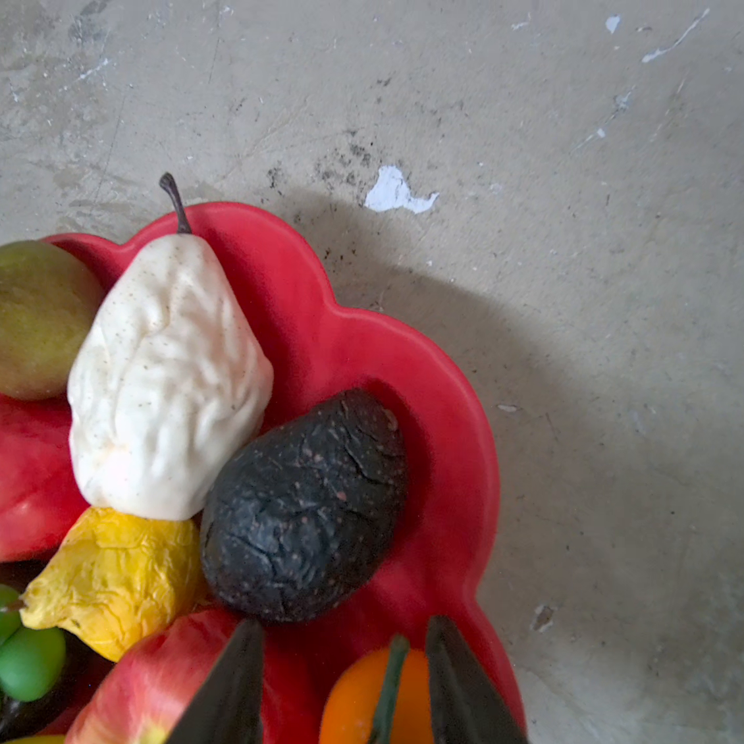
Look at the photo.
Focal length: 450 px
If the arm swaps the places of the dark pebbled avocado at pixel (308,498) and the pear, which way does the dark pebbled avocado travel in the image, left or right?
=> Left
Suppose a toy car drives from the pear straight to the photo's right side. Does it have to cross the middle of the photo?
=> Yes
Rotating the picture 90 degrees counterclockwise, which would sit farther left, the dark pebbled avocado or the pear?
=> The pear
